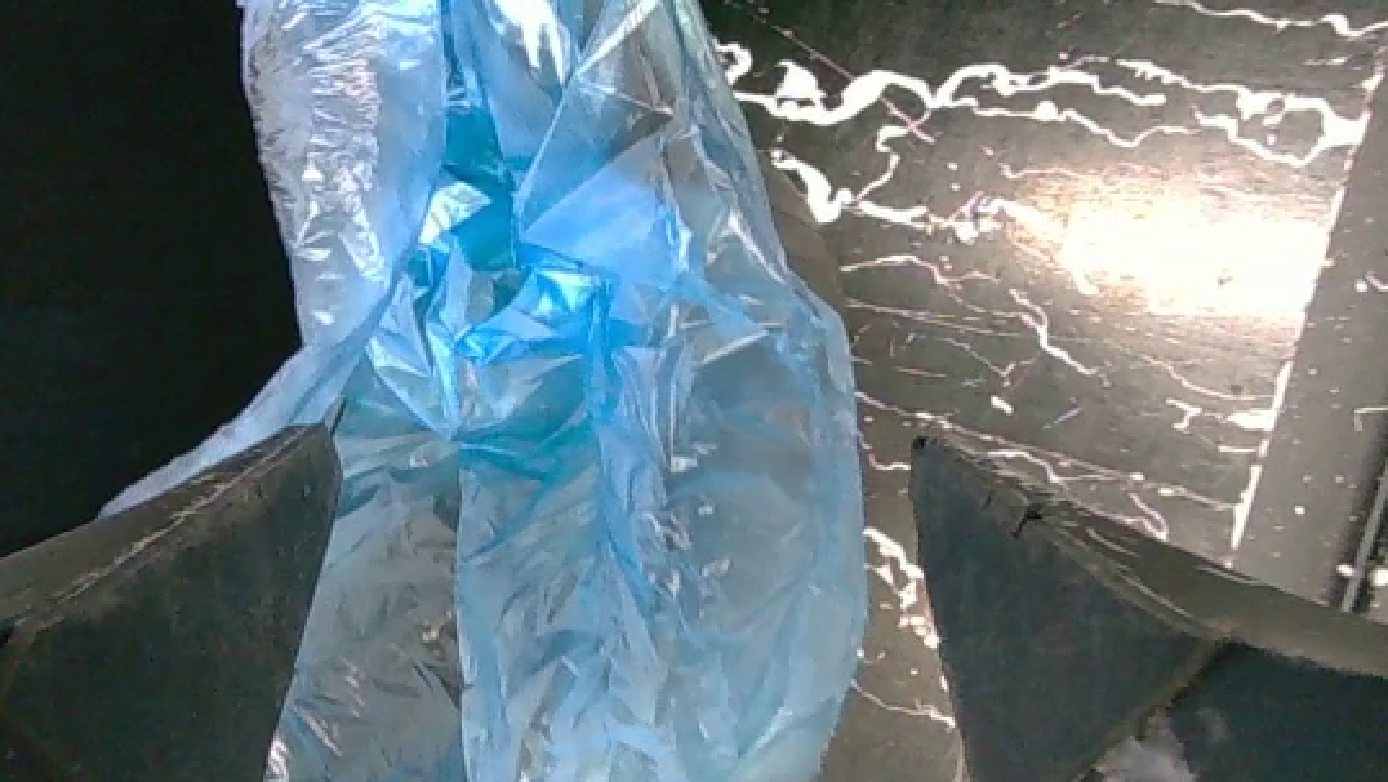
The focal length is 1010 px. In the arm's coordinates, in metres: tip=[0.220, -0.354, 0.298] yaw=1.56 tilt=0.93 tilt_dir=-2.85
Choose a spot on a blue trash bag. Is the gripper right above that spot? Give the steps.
Blue trash bag: pixel (574, 331)
Spot straight below the gripper: (615, 444)
Error right in the image ≈ -0.014 m
Error up in the image ≈ 0.017 m
Image right, in the arm's axes = (cos(yaw), sin(yaw)) = (cos(1.56), sin(1.56)) = (0.011, 1.000)
Image up, in the arm's axes = (-sin(yaw), cos(yaw)) = (-1.000, 0.011)
Move = error right · image right + error up · image up = -0.014 · (0.011, 1.000) + 0.017 · (-1.000, 0.011) = (-0.017, -0.014) m
Target = tip + move = (0.220, -0.354) + (-0.017, -0.014) = (0.203, -0.368) m
Distance to move = √((-0.017)² + (-0.014)²) = 0.022 m
Lined up (within 0.02 m)? 0.022 ≥ 0.02, so no
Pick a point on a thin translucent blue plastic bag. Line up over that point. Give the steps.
Thin translucent blue plastic bag: pixel (548, 280)
Spot straight below the gripper: (615, 444)
Error right in the image ≈ -0.017 m
Error up in the image ≈ 0.025 m
Image right, in the arm's axes = (cos(yaw), sin(yaw)) = (cos(1.56), sin(1.56)) = (0.011, 1.000)
Image up, in the arm's axes = (-sin(yaw), cos(yaw)) = (-1.000, 0.011)
Move = error right · image right + error up · image up = -0.017 · (0.011, 1.000) + 0.025 · (-1.000, 0.011) = (-0.025, -0.017) m
Target = tip + move = (0.220, -0.354) + (-0.025, -0.017) = (0.195, -0.371) m
Distance to move = √((-0.025)² + (-0.017)²) = 0.030 m
Already lined up (within 0.02 m)? 0.030 ≥ 0.02, so no
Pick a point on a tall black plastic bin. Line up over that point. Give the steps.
Tall black plastic bin: pixel (32, 205)
Spot straight below the gripper: (615, 444)
Error right in the image ≈ -0.204 m
Error up in the image ≈ 0.049 m
Image right, in the arm's axes = (cos(yaw), sin(yaw)) = (cos(1.56), sin(1.56)) = (0.011, 1.000)
Image up, in the arm's axes = (-sin(yaw), cos(yaw)) = (-1.000, 0.011)
Move = error right · image right + error up · image up = -0.204 · (0.011, 1.000) + 0.049 · (-1.000, 0.011) = (-0.051, -0.203) m
Target = tip + move = (0.220, -0.354) + (-0.051, -0.203) = (0.169, -0.557) m
Distance to move = √((-0.051)² + (-0.203)²) = 0.209 m
Already lined up (within 0.02 m)? 0.209 ≥ 0.02, so no
